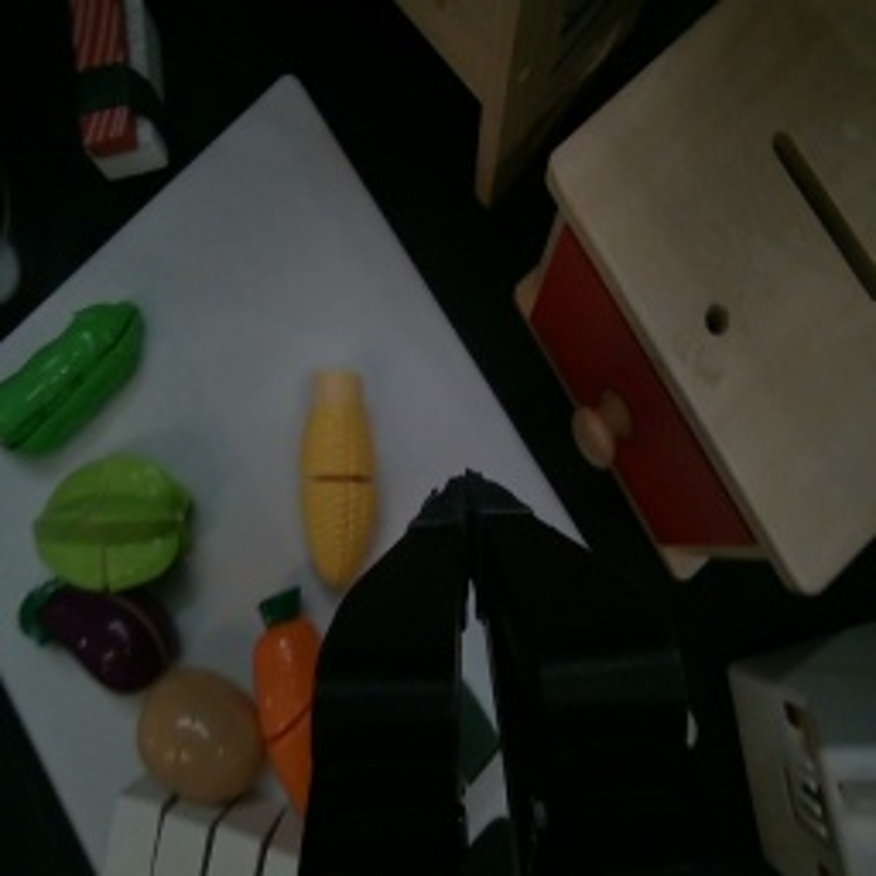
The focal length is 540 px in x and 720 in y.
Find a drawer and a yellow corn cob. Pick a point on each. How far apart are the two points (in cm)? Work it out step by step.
Drawer: pixel (576, 319), depth ≈ 25.3 cm
Yellow corn cob: pixel (340, 491), depth ≈ 26.0 cm
Offset across the image ≈ 12.8 cm
Depth offset = 26.0 − 25.3 = 0.7 cm
Total distance = √(offset across the image² + depth offset²) = √(12.8² + 0.7²) = 12.8 cm
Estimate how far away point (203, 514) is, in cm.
29.5
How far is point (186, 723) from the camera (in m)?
0.248
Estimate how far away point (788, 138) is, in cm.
20.5
